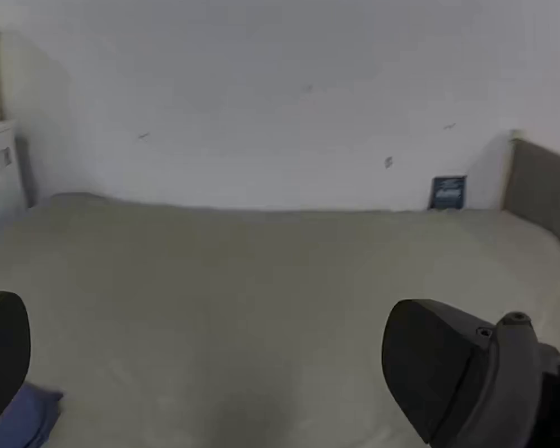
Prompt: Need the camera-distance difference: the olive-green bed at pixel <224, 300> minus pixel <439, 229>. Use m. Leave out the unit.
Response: -0.378

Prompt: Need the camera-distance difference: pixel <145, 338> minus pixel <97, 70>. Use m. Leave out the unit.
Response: -0.411

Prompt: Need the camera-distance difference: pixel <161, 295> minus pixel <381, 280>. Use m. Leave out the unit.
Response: -0.123

